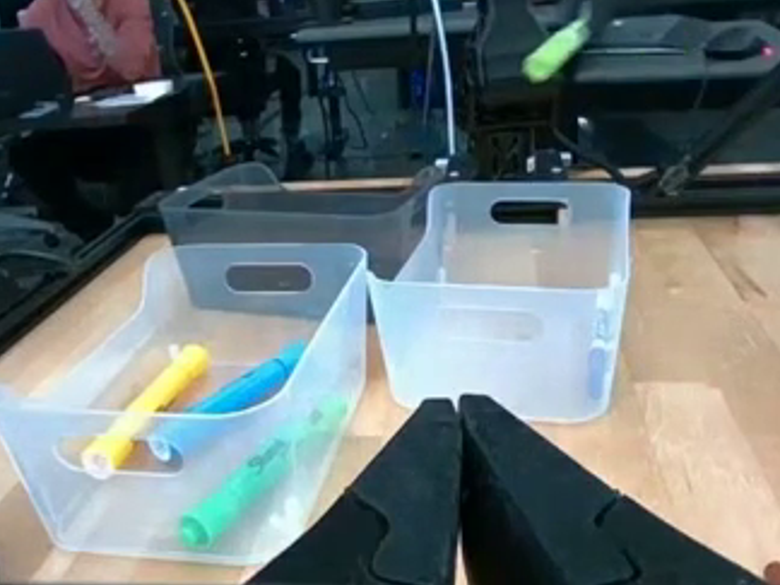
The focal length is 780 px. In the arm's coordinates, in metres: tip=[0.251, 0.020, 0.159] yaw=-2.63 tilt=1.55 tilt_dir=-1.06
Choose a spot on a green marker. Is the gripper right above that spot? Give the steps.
Green marker: at (217, 511)
Where the gripper would land: below the image
Offset right in the image ≈ -0.087 m
Offset up in the image ≈ 0.176 m
Image right, in the arm's axes = (cos(yaw), sin(yaw)) = (cos(-2.63), sin(-2.63)) = (-0.872, -0.490)
Image up, in the arm's axes = (-sin(yaw), cos(yaw)) = (0.490, -0.872)
Move = offset right · image right + offset up · image up = -0.087 · (-0.872, -0.490) + 0.176 · (0.490, -0.872) = (0.162, -0.111) m
Target = tip + move = (0.251, 0.020) + (0.162, -0.111) = (0.413, -0.091) m
Length of the move = √(0.162² + (-0.111)²) = 0.196 m
Lined up (within 0.02 m)? 0.196 ≥ 0.02, so no
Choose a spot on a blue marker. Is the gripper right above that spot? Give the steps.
Blue marker: at (179, 436)
Where the gripper would land: below the image
Offset right in the image ≈ -0.097 m
Offset up in the image ≈ 0.175 m
Image right, in the arm's axes = (cos(yaw), sin(yaw)) = (cos(-2.63), sin(-2.63)) = (-0.872, -0.490)
Image up, in the arm's axes = (-sin(yaw), cos(yaw)) = (0.490, -0.872)
Move = offset right · image right + offset up · image up = -0.097 · (-0.872, -0.490) + 0.175 · (0.490, -0.872) = (0.170, -0.105) m
Target = tip + move = (0.251, 0.020) + (0.170, -0.105) = (0.421, -0.085) m
Length of the move = √(0.170² + (-0.105)²) = 0.200 m
Lined up (within 0.02 m)? 0.200 ≥ 0.02, so no
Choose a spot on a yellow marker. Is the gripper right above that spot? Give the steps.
Yellow marker: at (104, 456)
Where the gripper would land: below the image
Offset right in the image ≈ -0.130 m
Offset up in the image ≈ 0.179 m
Image right, in the arm's axes = (cos(yaw), sin(yaw)) = (cos(-2.63), sin(-2.63)) = (-0.872, -0.490)
Image up, in the arm's axes = (-sin(yaw), cos(yaw)) = (0.490, -0.872)
Move = offset right · image right + offset up · image up = -0.130 · (-0.872, -0.490) + 0.179 · (0.490, -0.872) = (0.201, -0.092) m
Target = tip + move = (0.251, 0.020) + (0.201, -0.092) = (0.452, -0.072) m
Length of the move = √(0.201² + (-0.092)²) = 0.221 m
Lined up (within 0.02 m)? 0.221 ≥ 0.02, so no
